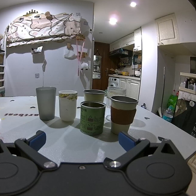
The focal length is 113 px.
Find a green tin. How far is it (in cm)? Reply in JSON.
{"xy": [92, 117], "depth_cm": 29.9}
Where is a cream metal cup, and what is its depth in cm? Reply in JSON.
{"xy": [94, 95], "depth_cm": 37.3}
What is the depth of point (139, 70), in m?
2.031
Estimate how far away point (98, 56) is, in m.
3.335
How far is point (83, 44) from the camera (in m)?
1.224
